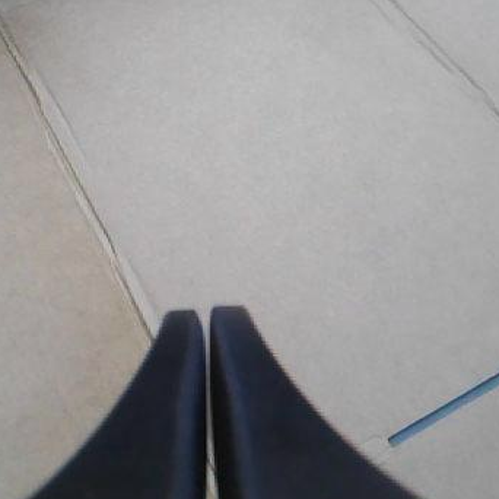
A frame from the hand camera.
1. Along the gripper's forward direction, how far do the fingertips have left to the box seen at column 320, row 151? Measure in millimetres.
207
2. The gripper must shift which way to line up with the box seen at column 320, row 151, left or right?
right
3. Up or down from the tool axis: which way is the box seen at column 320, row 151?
down
